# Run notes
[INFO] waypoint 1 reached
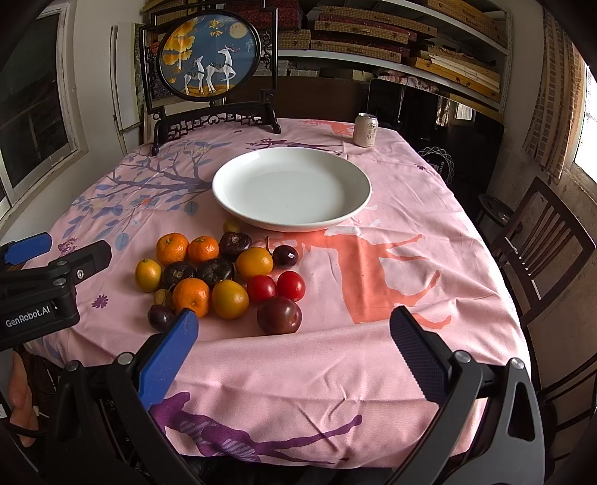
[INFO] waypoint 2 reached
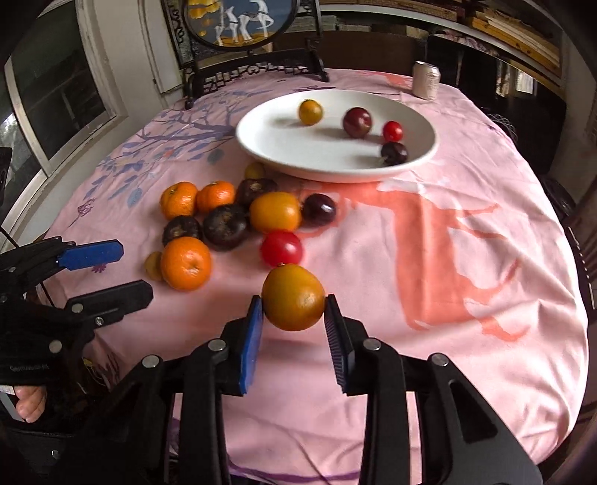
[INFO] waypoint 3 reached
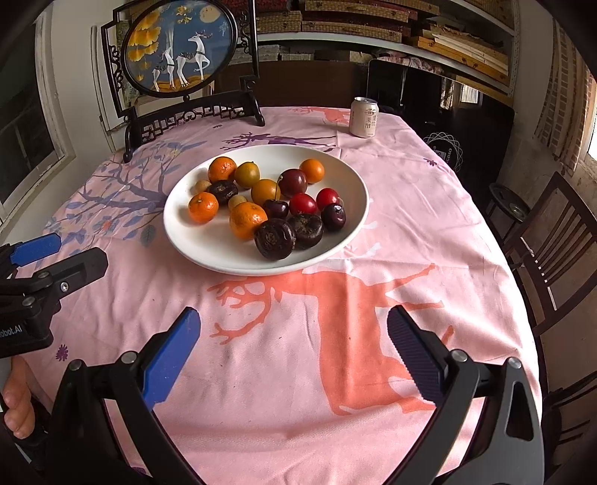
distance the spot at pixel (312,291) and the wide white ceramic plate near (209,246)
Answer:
The straight-line distance between the spot at pixel (312,291) and the wide white ceramic plate near (209,246) is 12.3 cm.
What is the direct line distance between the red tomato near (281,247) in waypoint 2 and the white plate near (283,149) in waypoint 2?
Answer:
Straight-line distance, the red tomato near (281,247) in waypoint 2 to the white plate near (283,149) in waypoint 2: 16.0 cm.
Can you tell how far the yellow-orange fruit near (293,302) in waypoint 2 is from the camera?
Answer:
From where the picture was taken, the yellow-orange fruit near (293,302) in waypoint 2 is about 11.0 cm away.
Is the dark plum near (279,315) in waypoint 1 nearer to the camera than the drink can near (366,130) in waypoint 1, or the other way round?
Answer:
From the camera's viewpoint, the closer of the drink can near (366,130) in waypoint 1 and the dark plum near (279,315) in waypoint 1 is the dark plum.
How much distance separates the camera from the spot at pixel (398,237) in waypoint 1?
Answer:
From the lens, the spot at pixel (398,237) in waypoint 1 is about 30.6 cm away.
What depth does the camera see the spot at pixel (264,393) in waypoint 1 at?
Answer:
From the lens, the spot at pixel (264,393) in waypoint 1 is about 15.4 cm away.
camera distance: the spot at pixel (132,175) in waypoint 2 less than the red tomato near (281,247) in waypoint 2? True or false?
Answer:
false
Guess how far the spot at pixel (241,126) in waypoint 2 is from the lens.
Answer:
Seen from the camera, the spot at pixel (241,126) in waypoint 2 lies at a depth of 26.1 cm.
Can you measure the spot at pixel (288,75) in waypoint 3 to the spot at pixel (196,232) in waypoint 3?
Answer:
A straight line from the spot at pixel (288,75) in waypoint 3 to the spot at pixel (196,232) in waypoint 3 would be 111.7 cm long.
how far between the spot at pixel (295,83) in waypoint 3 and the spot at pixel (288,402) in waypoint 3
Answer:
distance from the spot at pixel (295,83) in waypoint 3 to the spot at pixel (288,402) in waypoint 3 is roughly 127.0 cm
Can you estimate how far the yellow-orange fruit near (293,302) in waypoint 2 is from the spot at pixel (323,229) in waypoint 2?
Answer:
The vector from the spot at pixel (323,229) in waypoint 2 to the yellow-orange fruit near (293,302) in waypoint 2 has a length of 9.3 cm.
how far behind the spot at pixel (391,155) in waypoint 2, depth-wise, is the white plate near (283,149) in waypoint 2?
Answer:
Along the viewing axis, the white plate near (283,149) in waypoint 2 lies beyond the spot at pixel (391,155) in waypoint 2 by 5.6 cm.
